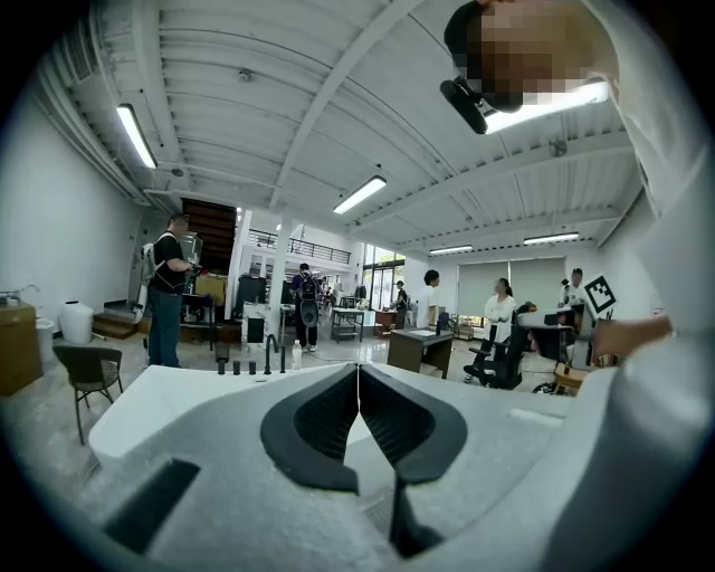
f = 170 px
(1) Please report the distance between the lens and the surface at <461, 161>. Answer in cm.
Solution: approx. 163.8 cm
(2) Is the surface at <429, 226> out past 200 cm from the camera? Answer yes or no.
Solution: yes
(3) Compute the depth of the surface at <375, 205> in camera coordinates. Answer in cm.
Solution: approx. 304.0 cm
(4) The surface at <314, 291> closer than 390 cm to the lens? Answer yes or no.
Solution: yes
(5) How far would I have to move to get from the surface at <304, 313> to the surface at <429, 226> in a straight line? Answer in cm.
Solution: approx. 329.3 cm
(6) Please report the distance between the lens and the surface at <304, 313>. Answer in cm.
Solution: approx. 284.2 cm
